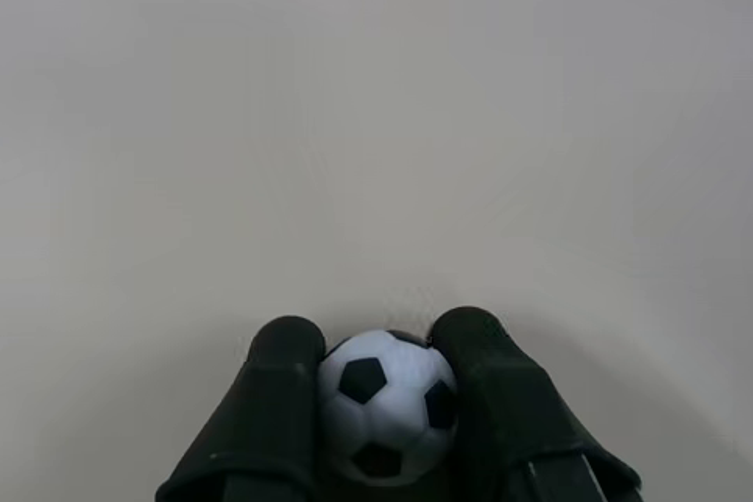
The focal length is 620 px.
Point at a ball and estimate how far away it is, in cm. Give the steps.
Location: (388, 403)
Endpoints: (387, 331), (387, 485)
Apparent size = 485 - 331 = 154 px
Real size: about 2.0 cm
Distance from the camera = focal length * real size / apparent size = 620 * 2.0 / 154 = 8.1 cm
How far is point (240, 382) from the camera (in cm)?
7.2
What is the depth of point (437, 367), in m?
0.08
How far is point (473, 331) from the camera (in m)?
0.08
